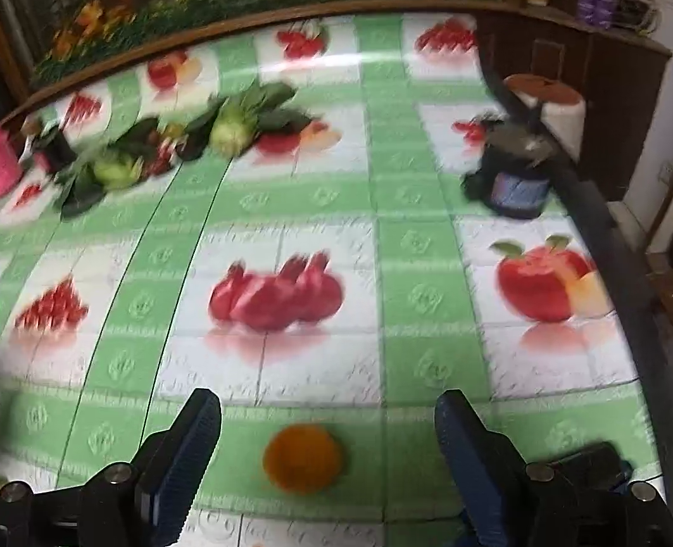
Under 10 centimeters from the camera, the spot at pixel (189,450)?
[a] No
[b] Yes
b

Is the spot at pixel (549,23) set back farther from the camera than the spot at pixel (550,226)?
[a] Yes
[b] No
a

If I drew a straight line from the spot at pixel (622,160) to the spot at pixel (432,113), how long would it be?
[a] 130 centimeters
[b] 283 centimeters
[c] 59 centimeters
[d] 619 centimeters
a

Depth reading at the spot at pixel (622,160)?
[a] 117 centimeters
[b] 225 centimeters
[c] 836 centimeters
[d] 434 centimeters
a

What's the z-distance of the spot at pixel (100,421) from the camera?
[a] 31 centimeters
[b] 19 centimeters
b

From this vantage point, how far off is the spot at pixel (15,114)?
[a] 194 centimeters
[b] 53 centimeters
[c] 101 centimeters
c

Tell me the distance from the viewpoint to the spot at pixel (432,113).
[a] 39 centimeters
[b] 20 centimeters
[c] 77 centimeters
a

